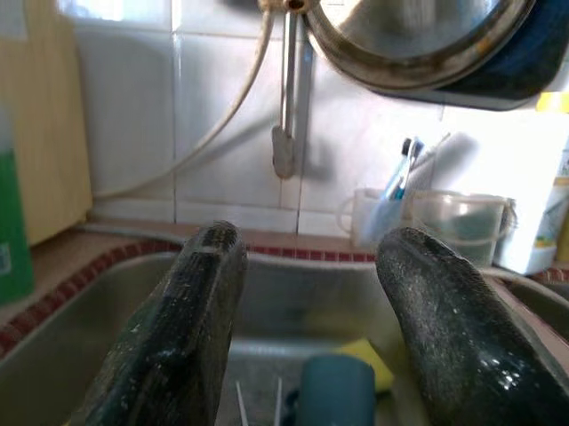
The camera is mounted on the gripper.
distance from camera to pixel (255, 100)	19.4 inches
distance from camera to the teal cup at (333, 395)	13.9 inches
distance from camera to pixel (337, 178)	20.5 inches
